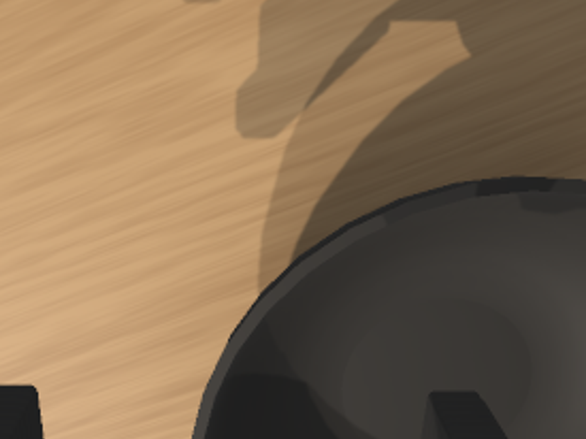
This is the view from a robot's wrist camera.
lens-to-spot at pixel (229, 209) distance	7.1 inches
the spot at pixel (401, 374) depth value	7.7 inches
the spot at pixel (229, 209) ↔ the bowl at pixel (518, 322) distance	3.7 inches
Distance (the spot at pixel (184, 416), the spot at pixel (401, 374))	2.8 inches
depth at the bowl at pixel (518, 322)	7.7 inches
